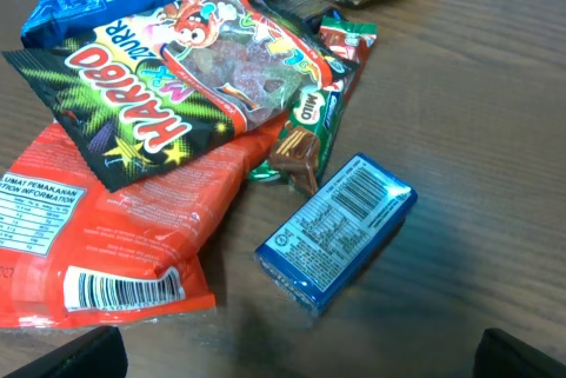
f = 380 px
Q1. How far is the Haribo bag located at column 170, row 80 from where the picture was taken? No need to be exact. Spell it out.
A1. Two hundred two millimetres

Q2. Teleop here, how wide is the small blue box located at column 313, row 254 so I can set the jaws? No need to be exact. Spell it out.
A2. Thirty-eight millimetres

Q3. What's the real length of the small blue box located at column 313, row 254, longest dimension? No need to be exact. Spell it out.
A3. Seventy-seven millimetres

Q4. How far is the Haribo bag located at column 170, row 80 to the small blue box located at column 313, row 254? No need to be exact. Spell it out.
A4. One hundred twenty millimetres

